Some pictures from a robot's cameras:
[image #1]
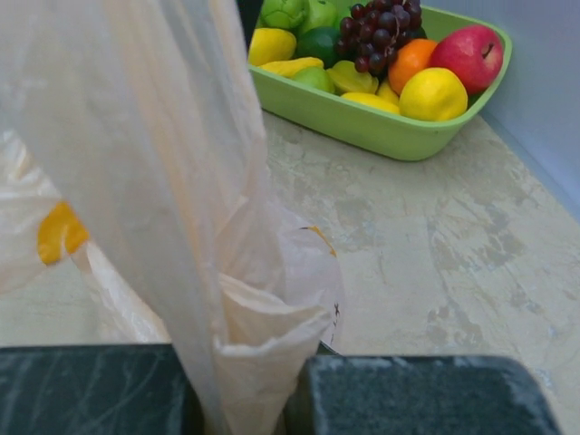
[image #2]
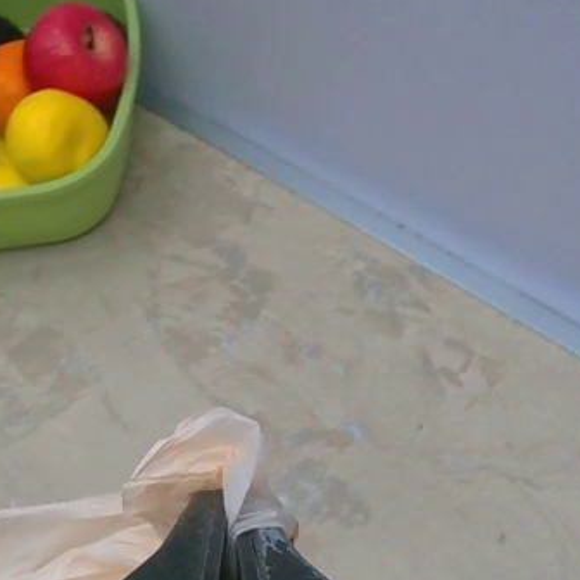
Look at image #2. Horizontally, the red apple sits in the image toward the left.
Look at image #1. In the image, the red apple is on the right.
